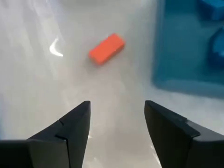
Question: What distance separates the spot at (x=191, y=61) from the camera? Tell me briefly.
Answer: Depth: 26.3 cm.

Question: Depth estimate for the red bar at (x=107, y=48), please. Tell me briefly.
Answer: Around 25.6 cm.

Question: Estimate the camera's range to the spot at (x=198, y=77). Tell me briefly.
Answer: I'd estimate 25.3 cm.

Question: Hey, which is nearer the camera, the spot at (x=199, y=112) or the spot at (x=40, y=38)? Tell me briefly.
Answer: The spot at (x=199, y=112), I think.

